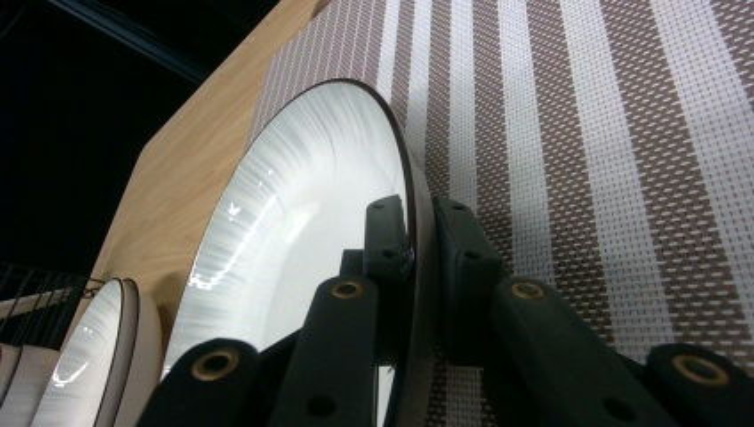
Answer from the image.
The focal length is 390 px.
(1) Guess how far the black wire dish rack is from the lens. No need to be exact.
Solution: 46 cm
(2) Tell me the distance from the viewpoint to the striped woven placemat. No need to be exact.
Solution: 10 cm
